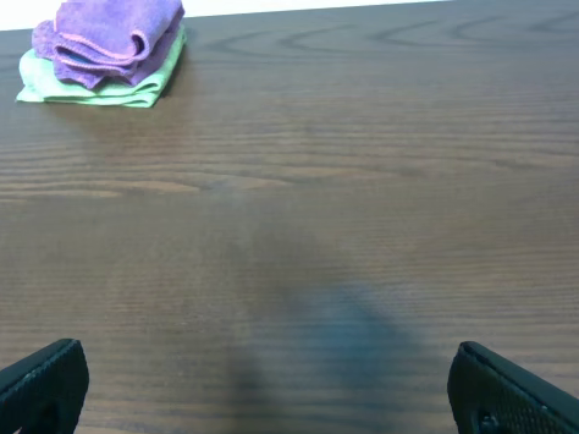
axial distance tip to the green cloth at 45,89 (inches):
13.7
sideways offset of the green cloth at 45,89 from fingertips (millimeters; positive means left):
+221
